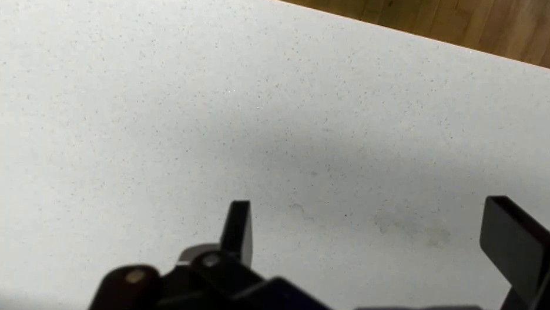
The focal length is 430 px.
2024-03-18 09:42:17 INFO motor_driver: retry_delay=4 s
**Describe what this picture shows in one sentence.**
A black gripper is open above a pale, speckled surface with a few faint smudges, and a strip of wooden floor shows at the top right.

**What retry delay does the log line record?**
4 s

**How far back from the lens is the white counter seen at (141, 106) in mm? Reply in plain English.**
628 millimetres, roughly.

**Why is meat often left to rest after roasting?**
Resting helps the meat hold on to its juices when it is cut.

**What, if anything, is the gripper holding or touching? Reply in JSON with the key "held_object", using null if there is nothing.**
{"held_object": null}

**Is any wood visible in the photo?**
Yes, some brown wood can be seen in the top right corner.

